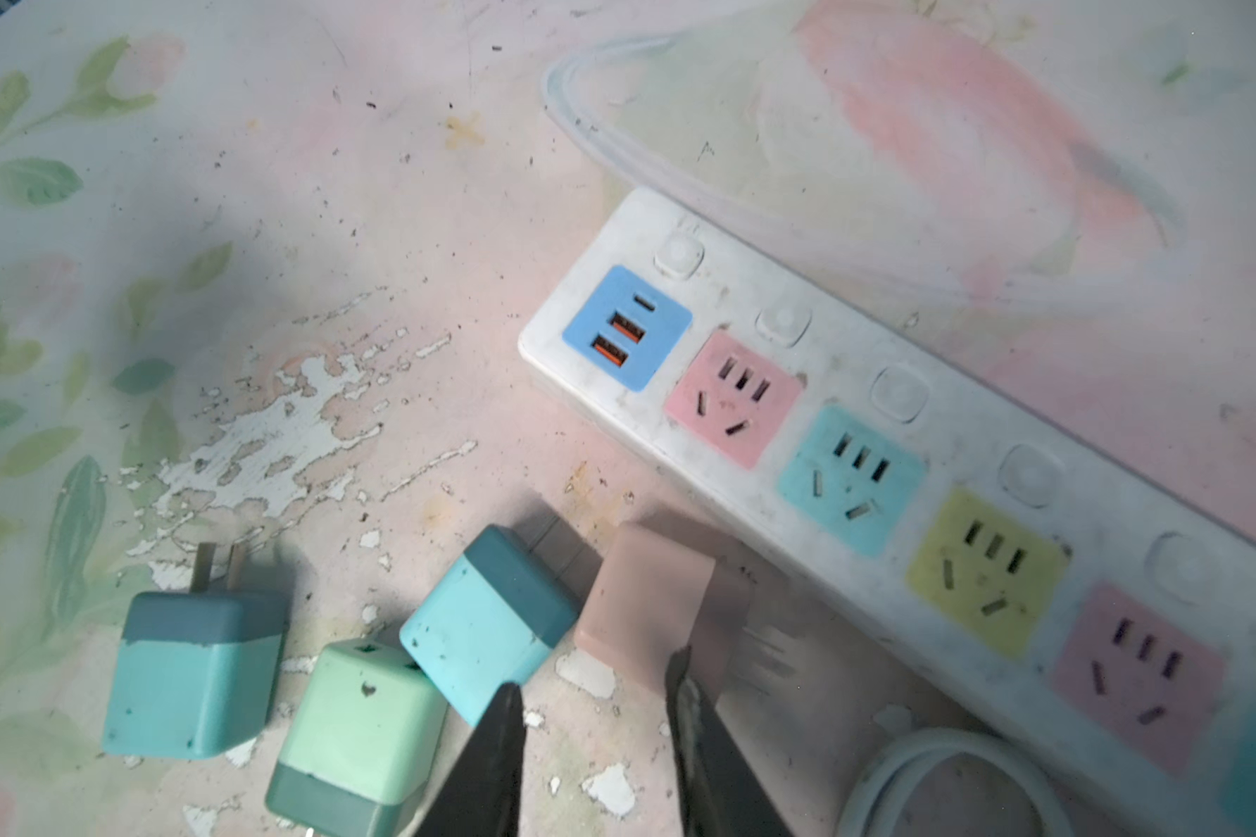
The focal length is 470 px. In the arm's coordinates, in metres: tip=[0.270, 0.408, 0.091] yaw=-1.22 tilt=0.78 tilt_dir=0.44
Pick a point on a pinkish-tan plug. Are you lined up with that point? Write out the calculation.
Pinkish-tan plug: at (643, 592)
Going straight down, the gripper lands at: (603, 668)
Offset right in the image ≈ 0.013 m
Offset up in the image ≈ 0.020 m
Image right, in the arm's axes = (cos(yaw), sin(yaw)) = (cos(-1.22), sin(-1.22)) = (0.344, -0.939)
Image up, in the arm's axes = (-sin(yaw), cos(yaw)) = (0.939, 0.344)
Move = offset right × image right + offset up × image up = 0.013 × (0.344, -0.939) + 0.020 × (0.939, 0.344) = (0.023, -0.005) m
New position = tip + move = (0.270, 0.408) + (0.023, -0.005) = (0.293, 0.403) m
Distance to move = √(0.023² + (-0.005)²) = 0.024 m
Lined up (within 0.02 m)? 0.024 ≥ 0.02, so no
